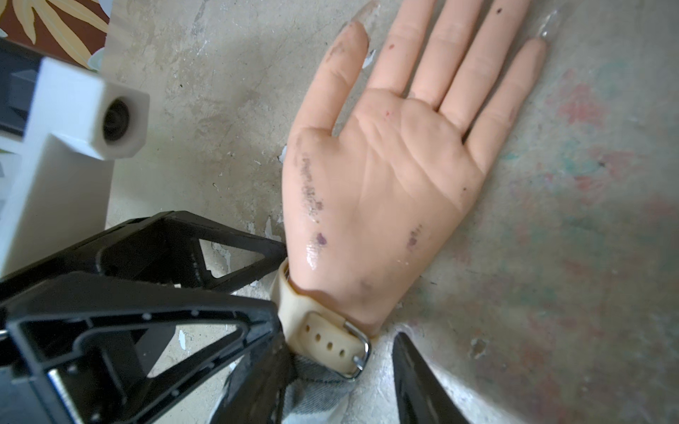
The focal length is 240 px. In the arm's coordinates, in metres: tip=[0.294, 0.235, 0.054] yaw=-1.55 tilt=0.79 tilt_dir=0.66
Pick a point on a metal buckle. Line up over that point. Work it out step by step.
Metal buckle: pixel (359, 361)
Spot straight below the gripper: (343, 344)
Error right in the image ~ 0.004 m
Error up in the image ~ -0.007 m
Image right, in the arm's axes = (cos(yaw), sin(yaw)) = (cos(-1.55), sin(-1.55)) = (0.021, -1.000)
Image up, in the arm's axes = (-sin(yaw), cos(yaw)) = (1.000, 0.021)
Move = error right * image right + error up * image up = 0.004 * (0.021, -1.000) + (-0.007) * (1.000, 0.021) = (-0.007, -0.004) m
Target = tip + move = (0.294, 0.235) + (-0.007, -0.004) = (0.287, 0.231) m
Distance to move = sqrt((-0.007)**2 + (-0.004)**2) = 0.008 m
Lined up before the move (within 0.02 m)? 0.008 < 0.02, so yes
